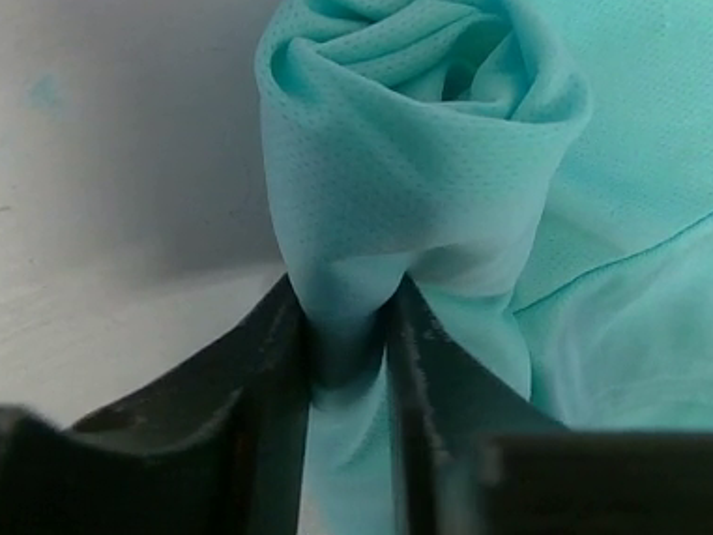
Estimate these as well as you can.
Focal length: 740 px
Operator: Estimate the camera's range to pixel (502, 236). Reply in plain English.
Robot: Pixel (502, 236) has a depth from the camera of 5.5 inches.
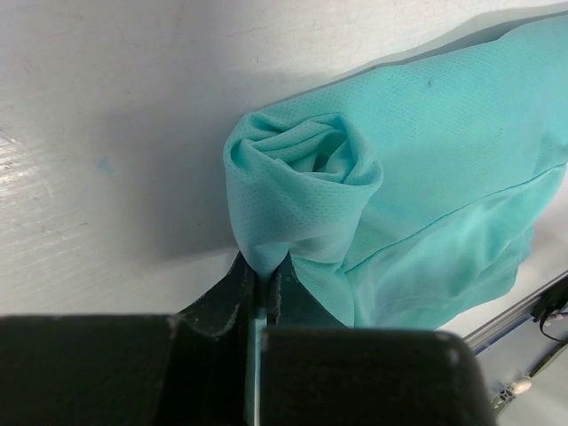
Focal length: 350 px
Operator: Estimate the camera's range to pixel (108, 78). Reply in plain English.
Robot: Pixel (108, 78) has a depth from the camera of 3.7 inches.
